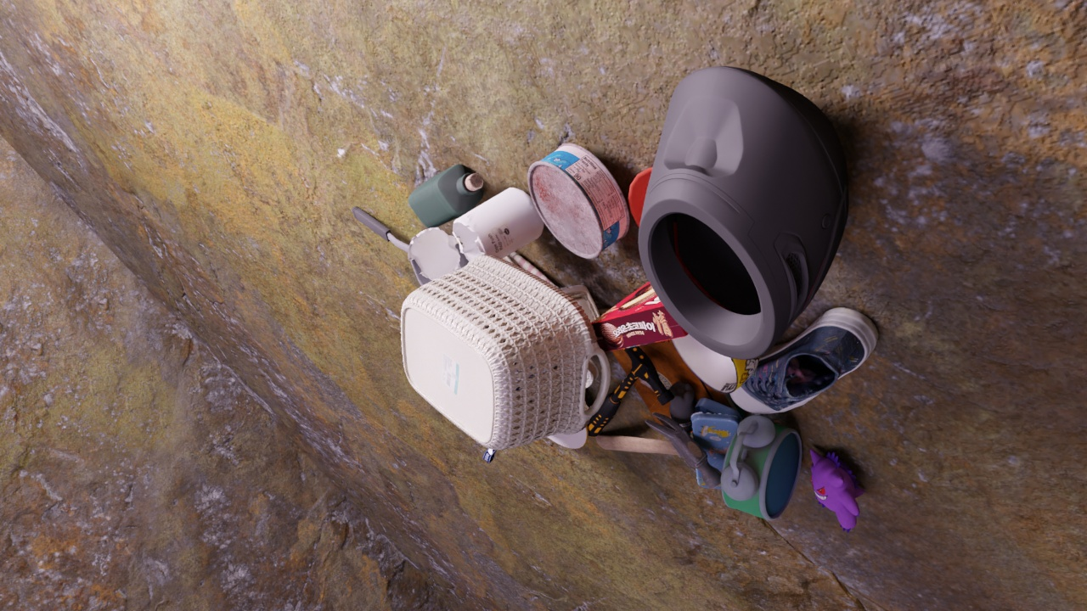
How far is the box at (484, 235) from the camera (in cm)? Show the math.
Opposite edges: (413, 270), (535, 208)
Physical span across the line of sight ≈ 17.8 cm
Apparent span = √((535 - 413)² + (270 - 208)²) = 137 px
Focal length ≈ 780 px
Depth = focal length × physical span / apparent span = 780 × 17.8 / 137 = 101.3 cm
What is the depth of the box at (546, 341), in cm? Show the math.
Opposite edges: (535, 275), (536, 419)
Physical span across the line of sight ≈ 18.7 cm
Apparent span = √((536 - 535)² + (419 - 275)²) = 144 px
Depth = focal length × physical span / apparent span = 780 × 18.7 / 144 = 101.3 cm
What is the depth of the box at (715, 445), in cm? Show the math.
Opposite edges: (726, 405), (699, 485)
Physical span across the line of sight ≈ 11.8 cm
Apparent span = √((726 - 699)² + (485 - 405)²) = 84 px
Depth = focal length × physical span / apparent span = 780 × 11.8 / 84 = 109.6 cm
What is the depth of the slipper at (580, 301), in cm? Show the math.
Opposite edges: (511, 252), (593, 380)
Physical span across the line of sight ≈ 22.3 cm
Apparent span = √((593 - 511)² + (380 - 252)²) = 152 px
Depth = focal length × physical span / apparent span = 780 × 22.3 / 152 = 114.4 cm
